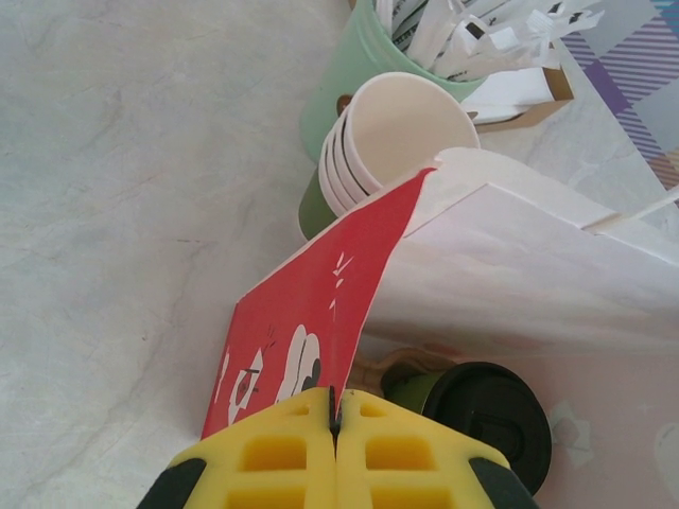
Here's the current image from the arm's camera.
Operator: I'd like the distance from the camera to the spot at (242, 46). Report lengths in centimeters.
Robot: 40.2 cm
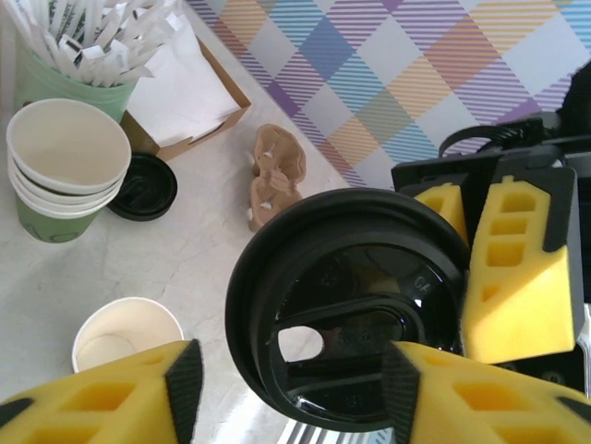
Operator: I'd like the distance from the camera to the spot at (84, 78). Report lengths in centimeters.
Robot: 32.0 cm
